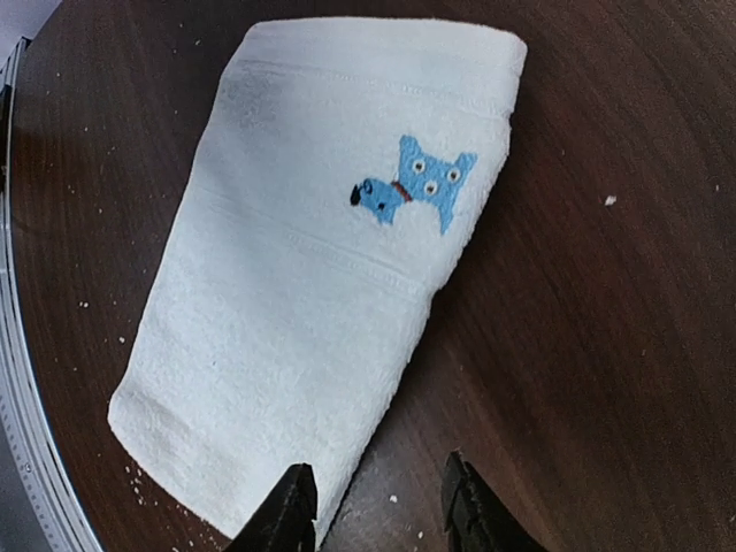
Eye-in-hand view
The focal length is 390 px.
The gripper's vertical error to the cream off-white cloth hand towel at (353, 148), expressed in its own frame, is 7.2 centimeters up.
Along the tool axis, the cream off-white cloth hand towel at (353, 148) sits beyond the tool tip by 9.7 centimeters.
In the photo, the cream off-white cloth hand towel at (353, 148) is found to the left of the gripper.
